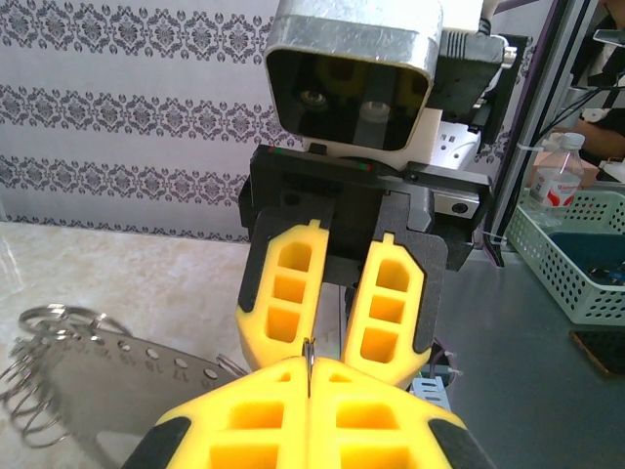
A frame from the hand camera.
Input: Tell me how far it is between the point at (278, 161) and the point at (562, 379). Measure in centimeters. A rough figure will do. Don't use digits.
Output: Fifty-three centimetres.
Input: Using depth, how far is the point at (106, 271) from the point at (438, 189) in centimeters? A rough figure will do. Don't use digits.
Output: Sixty-one centimetres.
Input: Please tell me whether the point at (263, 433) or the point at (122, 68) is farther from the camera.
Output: The point at (122, 68).
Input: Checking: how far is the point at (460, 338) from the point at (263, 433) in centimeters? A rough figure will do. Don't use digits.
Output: Fifty-five centimetres.
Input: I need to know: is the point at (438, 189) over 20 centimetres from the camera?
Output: No.
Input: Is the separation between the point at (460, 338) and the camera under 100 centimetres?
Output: Yes.
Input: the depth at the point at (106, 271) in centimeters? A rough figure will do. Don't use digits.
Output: Sixty-three centimetres.
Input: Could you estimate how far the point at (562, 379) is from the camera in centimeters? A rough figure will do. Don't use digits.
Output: Forty-nine centimetres.
